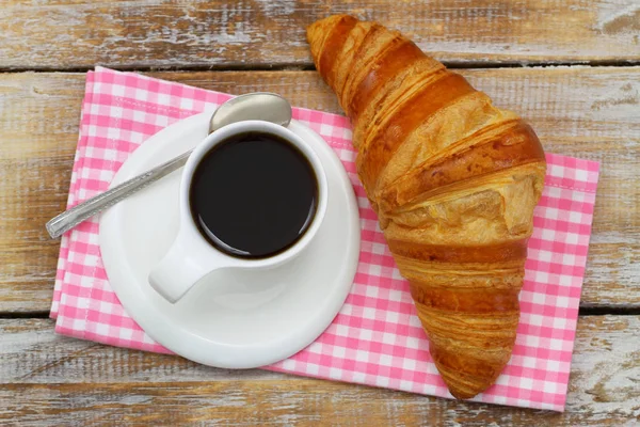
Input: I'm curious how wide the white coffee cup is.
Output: Maybe 57mm.
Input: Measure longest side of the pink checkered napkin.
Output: I make the pink checkered napkin about 269mm.
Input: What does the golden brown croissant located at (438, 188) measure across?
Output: 84mm
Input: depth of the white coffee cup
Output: Around 478mm.
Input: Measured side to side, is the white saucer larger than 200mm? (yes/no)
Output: No.
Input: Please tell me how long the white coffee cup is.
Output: close to 93mm
